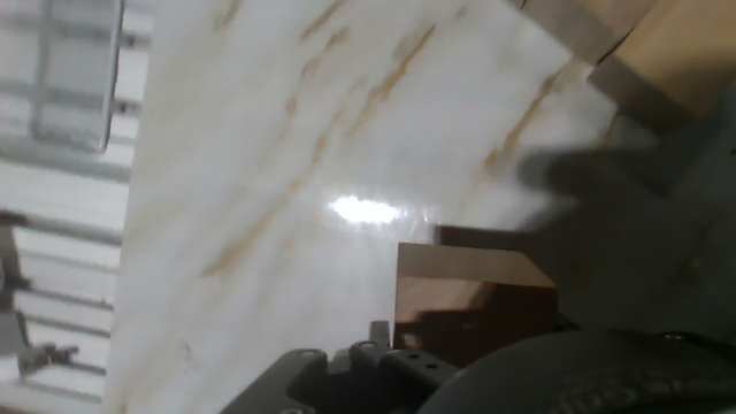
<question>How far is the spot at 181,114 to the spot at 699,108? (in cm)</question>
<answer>roughly 32.4 centimeters</answer>
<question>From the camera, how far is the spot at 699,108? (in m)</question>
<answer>Estimated at 0.280 meters.</answer>
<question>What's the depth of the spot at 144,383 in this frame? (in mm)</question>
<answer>I'd say 379 millimeters.</answer>
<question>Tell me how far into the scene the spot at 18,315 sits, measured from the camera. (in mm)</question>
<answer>It's 389 millimeters away.</answer>
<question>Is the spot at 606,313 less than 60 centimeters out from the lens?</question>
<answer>Yes</answer>
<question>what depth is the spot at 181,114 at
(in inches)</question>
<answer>14.5 inches or so.</answer>
